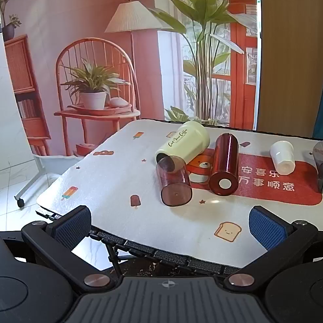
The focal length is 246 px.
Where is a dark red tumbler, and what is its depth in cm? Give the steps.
Location: (224, 168)
Edge pixels: (212, 162), (238, 166)
Apparent size = √((238 − 212)² + (166 − 162)²) = 26 px
True size ≈ 5.7 cm
Distance from the camera = focal length × true size ÷ apparent size = 246 × 5.7 ÷ 26 = 53.9 cm
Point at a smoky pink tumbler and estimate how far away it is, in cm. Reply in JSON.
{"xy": [173, 182], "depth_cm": 46.5}
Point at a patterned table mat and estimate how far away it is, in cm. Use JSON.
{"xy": [120, 190], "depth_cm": 54.6}
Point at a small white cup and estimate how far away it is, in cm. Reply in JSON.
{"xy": [282, 157], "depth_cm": 54.2}
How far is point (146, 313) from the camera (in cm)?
4.8
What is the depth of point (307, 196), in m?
0.476
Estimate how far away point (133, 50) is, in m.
0.936
